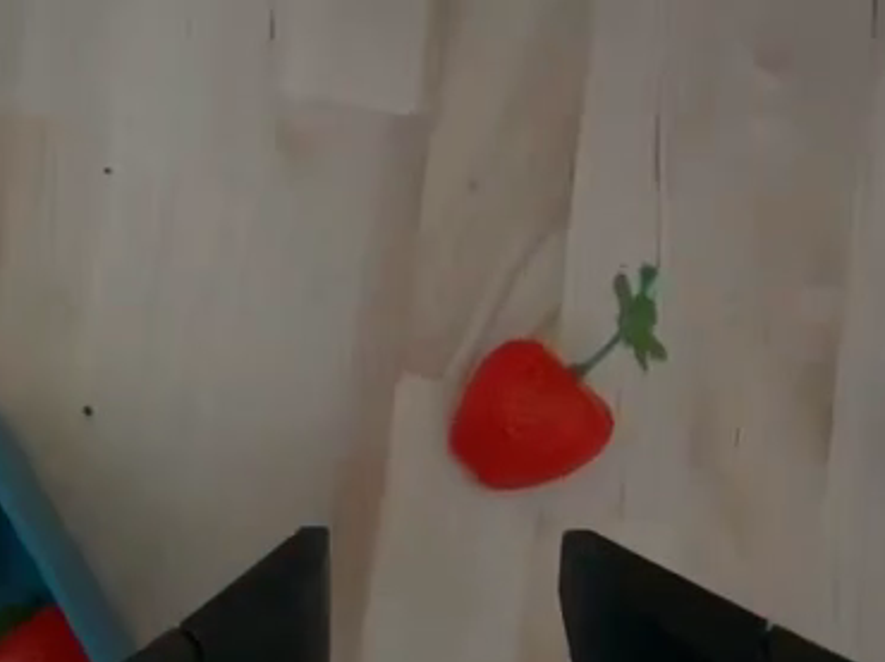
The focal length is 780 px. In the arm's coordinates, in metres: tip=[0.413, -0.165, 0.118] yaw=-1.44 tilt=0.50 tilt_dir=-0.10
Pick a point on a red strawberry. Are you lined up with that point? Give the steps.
Red strawberry: pixel (529, 412)
Going straight down, the gripper lands at: (361, 559)
Gap right in the picture ≈ 0.040 m
Gap up in the picture ≈ 0.038 m
Picture right, in the arm's axes = (cos(yaw), sin(yaw)) = (cos(-1.44), sin(-1.44)) = (0.130, -0.991)
Picture up, in the arm's axes = (-sin(yaw), cos(yaw)) = (0.991, 0.130)
Move = gap right × picture right + gap up × picture up = 0.040 × (0.130, -0.991) + 0.038 × (0.991, 0.130) = (0.043, -0.035) m
Goal = tip + move = (0.413, -0.165) + (0.043, -0.035) = (0.456, -0.200) m
Distance to move = √(0.043² + (-0.035)²) = 0.055 m
Lined up (within 0.02 m)? 0.055 ≥ 0.02, so no
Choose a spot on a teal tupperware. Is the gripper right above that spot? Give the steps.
Teal tupperware: pixel (56, 567)
Going straight down, the gripper lands at: (361, 559)
Gap right in the picture ≈ -0.073 m
Gap up in the picture ≈ -0.002 m
Picture right, in the arm's axes = (cos(yaw), sin(yaw)) = (cos(-1.44), sin(-1.44)) = (0.130, -0.991)
Picture up, in the arm's axes = (-sin(yaw), cos(yaw)) = (0.991, 0.130)
Move = gap right × picture right + gap up × picture up = -0.073 × (0.130, -0.991) + (-0.002) × (0.991, 0.130) = (-0.011, 0.072) m
Goal = tip + move = (0.413, -0.165) + (-0.011, 0.072) = (0.402, -0.093) m
Distance to move = √((-0.011)² + 0.072²) = 0.073 m
Lined up (within 0.02 m)? 0.073 ≥ 0.02, so no
